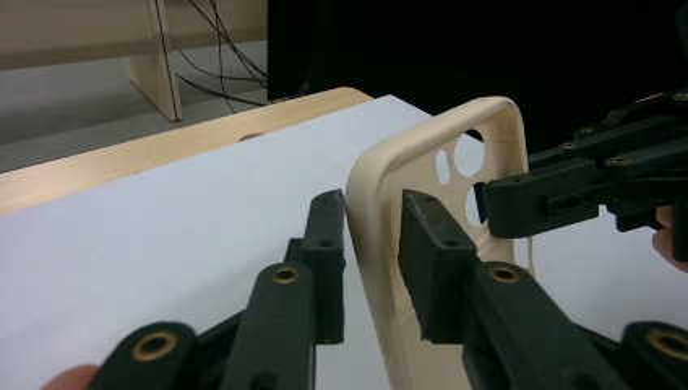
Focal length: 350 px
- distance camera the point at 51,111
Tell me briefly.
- About 65.1 inches from the camera.
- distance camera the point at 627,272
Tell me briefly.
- About 13.3 inches from the camera.
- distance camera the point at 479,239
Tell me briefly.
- About 5.6 inches from the camera.
